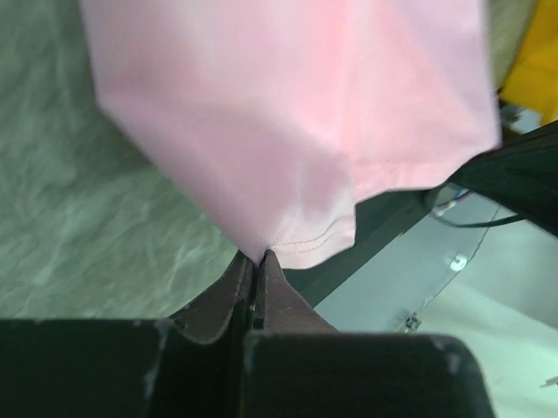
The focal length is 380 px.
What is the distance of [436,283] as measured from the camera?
2.615 feet

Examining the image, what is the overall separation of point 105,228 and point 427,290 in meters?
0.732

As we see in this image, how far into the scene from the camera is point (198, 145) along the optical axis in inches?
6.76

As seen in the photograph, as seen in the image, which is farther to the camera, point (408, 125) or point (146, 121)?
point (408, 125)

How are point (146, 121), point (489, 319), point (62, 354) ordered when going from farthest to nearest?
point (489, 319) → point (146, 121) → point (62, 354)

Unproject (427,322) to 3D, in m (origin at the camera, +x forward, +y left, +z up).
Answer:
(1.154, -0.457, -0.349)

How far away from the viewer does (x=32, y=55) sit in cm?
12.0

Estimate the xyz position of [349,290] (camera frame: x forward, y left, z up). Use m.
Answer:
(0.440, -0.082, -0.095)

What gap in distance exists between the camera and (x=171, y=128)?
163 millimetres

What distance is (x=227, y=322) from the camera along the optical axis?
77mm

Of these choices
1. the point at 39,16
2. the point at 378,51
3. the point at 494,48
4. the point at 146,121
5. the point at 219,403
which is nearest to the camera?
the point at 219,403

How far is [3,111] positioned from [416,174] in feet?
0.715

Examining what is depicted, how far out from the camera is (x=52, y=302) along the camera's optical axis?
175 millimetres

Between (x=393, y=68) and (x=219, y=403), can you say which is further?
(x=393, y=68)

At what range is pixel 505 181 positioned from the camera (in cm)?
23.0

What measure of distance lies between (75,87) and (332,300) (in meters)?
0.344

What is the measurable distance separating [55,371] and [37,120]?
0.128m

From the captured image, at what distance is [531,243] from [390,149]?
87.3 centimetres

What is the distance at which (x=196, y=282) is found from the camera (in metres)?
0.242

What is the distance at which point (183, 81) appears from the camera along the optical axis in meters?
0.160

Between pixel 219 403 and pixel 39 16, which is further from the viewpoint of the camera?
pixel 39 16

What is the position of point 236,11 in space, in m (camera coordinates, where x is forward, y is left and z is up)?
(0.159, 0.018, 0.084)

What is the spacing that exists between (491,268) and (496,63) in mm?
783
